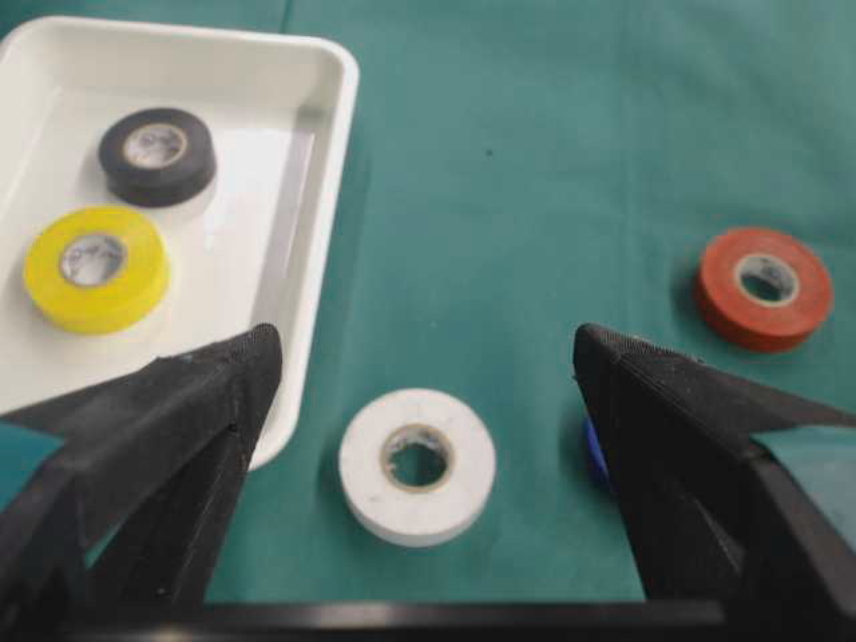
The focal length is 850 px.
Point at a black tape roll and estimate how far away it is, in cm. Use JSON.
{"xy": [155, 154], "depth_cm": 50.7}
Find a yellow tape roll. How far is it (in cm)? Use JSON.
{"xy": [96, 270], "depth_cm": 47.4}
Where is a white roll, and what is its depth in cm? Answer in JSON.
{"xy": [408, 515], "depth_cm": 39.9}
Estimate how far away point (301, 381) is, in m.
0.412
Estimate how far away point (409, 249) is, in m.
0.503
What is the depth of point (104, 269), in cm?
47.4
